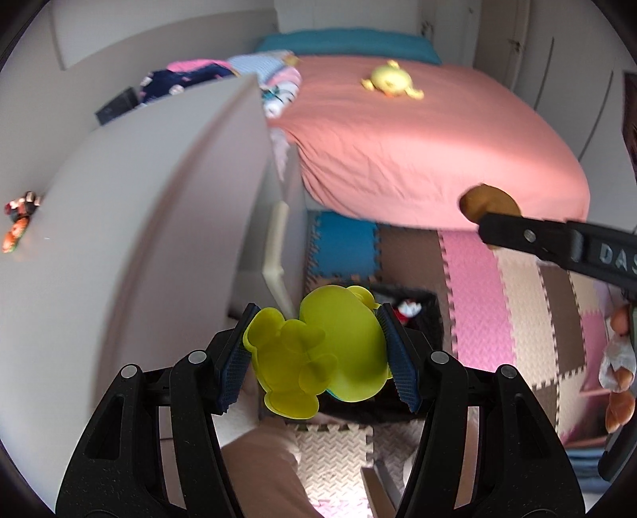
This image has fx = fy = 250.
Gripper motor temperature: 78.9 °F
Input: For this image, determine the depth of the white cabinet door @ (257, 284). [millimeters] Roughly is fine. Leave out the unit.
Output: 504
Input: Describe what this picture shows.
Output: A black gripper holds a yellow-green toy above a dark container in a bedroom with a pink-covered bed, white furniture and colourful foam floor mats.
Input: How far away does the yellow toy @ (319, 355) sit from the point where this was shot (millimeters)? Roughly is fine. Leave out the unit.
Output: 86
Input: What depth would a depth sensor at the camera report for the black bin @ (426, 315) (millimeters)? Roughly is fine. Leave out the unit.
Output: 611
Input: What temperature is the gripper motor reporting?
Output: The gripper motor is reporting 78.9 °F.
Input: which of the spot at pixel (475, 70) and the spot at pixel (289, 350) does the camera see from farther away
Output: spot at pixel (475, 70)
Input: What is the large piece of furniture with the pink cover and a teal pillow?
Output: A bed
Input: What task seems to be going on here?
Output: Tidying up toys in a bedroom
